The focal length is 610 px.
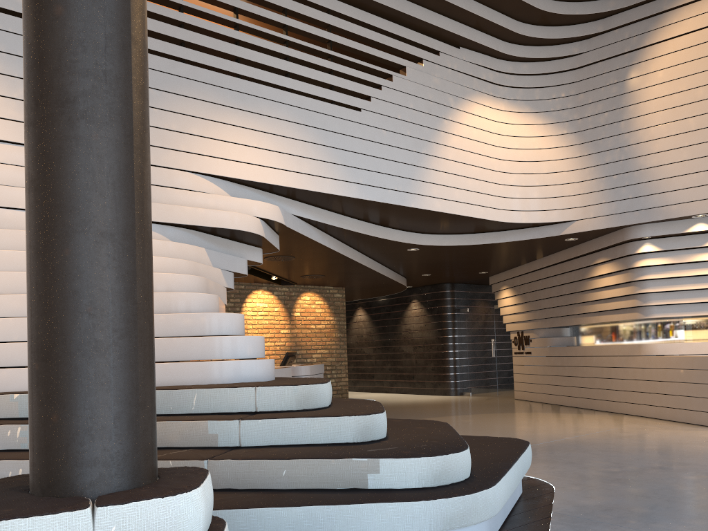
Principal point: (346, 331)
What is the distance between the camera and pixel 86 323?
1.79 m

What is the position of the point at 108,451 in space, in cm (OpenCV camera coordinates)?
(-70, 35, 180)

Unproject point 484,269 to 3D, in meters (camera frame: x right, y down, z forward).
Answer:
(2.79, -1.26, 12.37)

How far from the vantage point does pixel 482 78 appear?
8.51m

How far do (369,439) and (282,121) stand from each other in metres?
4.10

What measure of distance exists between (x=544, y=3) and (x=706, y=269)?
13.7ft

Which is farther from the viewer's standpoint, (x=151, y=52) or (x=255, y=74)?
(x=255, y=74)

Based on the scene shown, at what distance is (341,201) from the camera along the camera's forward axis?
7.19 metres

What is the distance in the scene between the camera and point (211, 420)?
365 centimetres

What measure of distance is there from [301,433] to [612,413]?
7614 mm

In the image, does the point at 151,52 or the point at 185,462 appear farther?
the point at 151,52

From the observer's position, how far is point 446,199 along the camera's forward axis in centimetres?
799

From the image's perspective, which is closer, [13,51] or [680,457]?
[13,51]

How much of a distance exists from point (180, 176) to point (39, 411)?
4.36 m

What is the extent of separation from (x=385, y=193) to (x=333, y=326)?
592cm

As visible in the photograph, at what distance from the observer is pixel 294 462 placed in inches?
128

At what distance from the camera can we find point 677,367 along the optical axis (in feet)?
27.2

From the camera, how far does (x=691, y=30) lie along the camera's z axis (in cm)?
776

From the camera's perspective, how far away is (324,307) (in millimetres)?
12856

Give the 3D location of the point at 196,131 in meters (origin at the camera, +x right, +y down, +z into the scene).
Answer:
(-1.44, -1.92, 5.86)

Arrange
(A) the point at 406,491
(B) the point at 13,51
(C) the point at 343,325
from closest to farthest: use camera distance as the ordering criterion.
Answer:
(A) the point at 406,491
(B) the point at 13,51
(C) the point at 343,325

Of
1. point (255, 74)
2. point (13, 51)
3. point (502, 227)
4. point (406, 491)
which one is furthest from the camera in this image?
point (502, 227)

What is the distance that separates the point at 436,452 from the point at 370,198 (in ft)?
14.7
